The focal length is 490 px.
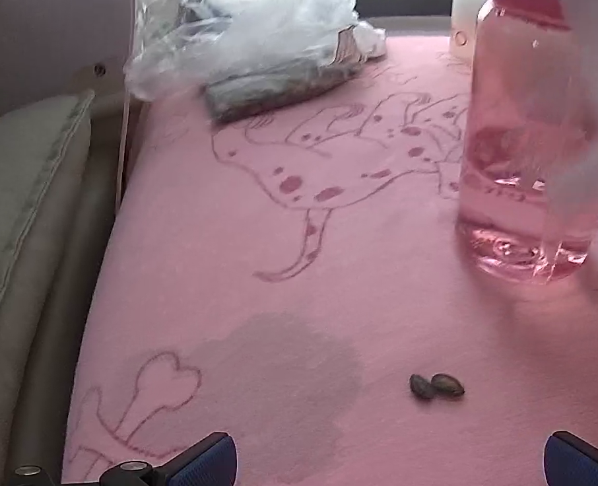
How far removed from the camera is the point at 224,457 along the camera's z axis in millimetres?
120

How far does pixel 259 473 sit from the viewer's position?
165 millimetres

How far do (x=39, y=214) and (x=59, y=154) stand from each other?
0.201ft

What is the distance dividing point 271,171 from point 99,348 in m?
0.151

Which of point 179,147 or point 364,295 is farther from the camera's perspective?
point 179,147

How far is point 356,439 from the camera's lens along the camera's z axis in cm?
17.0

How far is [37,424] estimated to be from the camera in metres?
0.261

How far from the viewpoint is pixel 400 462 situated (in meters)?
0.160

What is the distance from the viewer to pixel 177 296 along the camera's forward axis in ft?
0.794

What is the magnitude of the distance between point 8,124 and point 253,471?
37.6 centimetres

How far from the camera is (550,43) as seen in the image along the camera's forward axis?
14.1 centimetres

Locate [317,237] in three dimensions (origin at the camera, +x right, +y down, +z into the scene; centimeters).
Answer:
(1.0, -0.3, 25.9)

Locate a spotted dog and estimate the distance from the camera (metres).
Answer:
(336, 166), 0.306 metres

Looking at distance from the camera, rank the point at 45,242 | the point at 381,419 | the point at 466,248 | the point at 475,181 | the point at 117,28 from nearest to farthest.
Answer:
1. the point at 381,419
2. the point at 475,181
3. the point at 466,248
4. the point at 45,242
5. the point at 117,28

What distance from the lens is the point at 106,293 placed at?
260mm

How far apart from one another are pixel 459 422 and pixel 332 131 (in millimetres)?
228

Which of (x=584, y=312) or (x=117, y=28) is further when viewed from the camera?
(x=117, y=28)

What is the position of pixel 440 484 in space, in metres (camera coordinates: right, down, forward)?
(0.047, 0.084, 0.151)
